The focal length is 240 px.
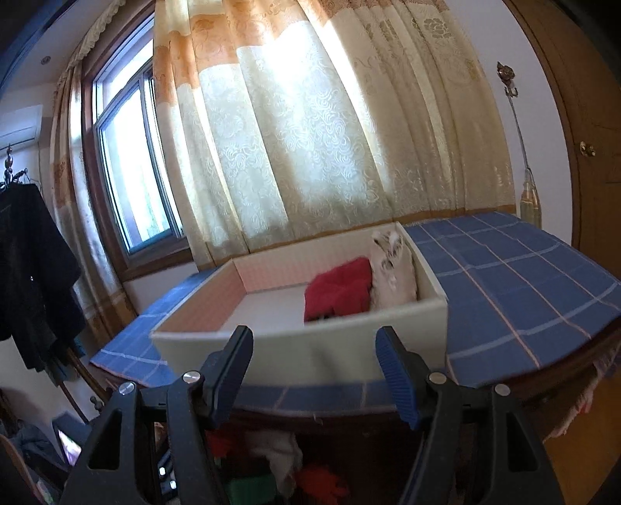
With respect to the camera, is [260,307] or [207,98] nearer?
[260,307]

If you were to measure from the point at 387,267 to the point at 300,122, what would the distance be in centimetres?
51.6

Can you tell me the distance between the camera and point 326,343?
19.8 centimetres

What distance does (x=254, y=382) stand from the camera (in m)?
0.250

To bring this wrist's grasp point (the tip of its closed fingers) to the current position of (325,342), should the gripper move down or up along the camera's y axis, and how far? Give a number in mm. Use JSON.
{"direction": "down", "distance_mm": 27}

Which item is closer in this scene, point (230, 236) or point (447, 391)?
point (447, 391)

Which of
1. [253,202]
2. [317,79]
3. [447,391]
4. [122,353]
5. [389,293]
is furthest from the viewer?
[253,202]

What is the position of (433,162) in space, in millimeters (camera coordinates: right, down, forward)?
(329, -288, 549)

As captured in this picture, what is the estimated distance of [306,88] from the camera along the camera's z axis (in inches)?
20.59

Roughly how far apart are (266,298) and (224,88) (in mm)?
656

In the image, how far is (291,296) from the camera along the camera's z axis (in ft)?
1.508

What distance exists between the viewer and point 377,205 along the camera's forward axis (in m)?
0.645

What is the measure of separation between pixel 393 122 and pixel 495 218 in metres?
0.387

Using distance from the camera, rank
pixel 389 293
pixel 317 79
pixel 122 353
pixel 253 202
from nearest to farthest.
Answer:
pixel 389 293 < pixel 122 353 < pixel 317 79 < pixel 253 202

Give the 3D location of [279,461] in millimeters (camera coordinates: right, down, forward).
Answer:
(-45, 261, 242)

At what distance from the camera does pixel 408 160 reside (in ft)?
1.828

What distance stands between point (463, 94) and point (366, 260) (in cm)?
56.1

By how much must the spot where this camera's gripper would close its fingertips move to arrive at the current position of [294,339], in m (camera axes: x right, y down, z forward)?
(-0.018, 0.026, 0.073)

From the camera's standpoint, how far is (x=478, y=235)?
458mm

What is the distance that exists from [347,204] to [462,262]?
14.90 inches

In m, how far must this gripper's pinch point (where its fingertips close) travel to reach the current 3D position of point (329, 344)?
0.077

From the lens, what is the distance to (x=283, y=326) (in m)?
0.370

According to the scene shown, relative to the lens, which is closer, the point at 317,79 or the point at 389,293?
the point at 389,293

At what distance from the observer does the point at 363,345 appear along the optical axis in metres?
0.195

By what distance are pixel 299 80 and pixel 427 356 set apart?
0.698 m

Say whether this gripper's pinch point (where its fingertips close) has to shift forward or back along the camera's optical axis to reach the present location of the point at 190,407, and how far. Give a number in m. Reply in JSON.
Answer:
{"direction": "back", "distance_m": 0.072}

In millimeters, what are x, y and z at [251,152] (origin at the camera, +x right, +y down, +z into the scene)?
(-184, -345, 639)
